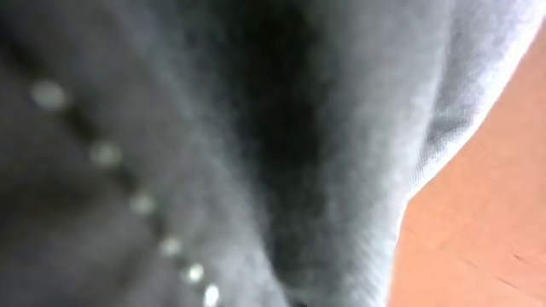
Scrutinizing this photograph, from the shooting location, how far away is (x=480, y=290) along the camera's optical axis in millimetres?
580

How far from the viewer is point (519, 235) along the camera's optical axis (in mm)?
430

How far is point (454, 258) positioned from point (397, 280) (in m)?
0.278

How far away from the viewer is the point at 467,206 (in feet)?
1.506

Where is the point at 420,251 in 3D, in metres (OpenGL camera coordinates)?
(0.336, -0.225, -0.632)

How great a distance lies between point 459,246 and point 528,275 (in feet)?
0.335

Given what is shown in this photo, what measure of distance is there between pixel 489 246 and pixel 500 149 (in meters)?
0.224

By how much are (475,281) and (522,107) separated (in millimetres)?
433

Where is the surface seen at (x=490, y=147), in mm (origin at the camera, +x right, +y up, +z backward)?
(291, 10, -369)

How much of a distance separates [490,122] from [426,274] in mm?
480

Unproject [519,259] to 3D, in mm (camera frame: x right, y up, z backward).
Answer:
(412, -177, -460)

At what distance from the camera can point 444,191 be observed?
1.543ft

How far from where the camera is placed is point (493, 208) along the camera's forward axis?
1.407ft

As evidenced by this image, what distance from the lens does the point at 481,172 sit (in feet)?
1.319

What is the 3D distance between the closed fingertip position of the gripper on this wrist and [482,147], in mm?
405

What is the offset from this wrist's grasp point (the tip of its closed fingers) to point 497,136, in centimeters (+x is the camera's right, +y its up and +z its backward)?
(29.0, 5.7, -25.8)

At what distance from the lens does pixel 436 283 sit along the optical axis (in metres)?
0.674

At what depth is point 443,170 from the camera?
445 mm

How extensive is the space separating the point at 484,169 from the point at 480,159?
2.0cm

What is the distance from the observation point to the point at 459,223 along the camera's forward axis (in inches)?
19.59
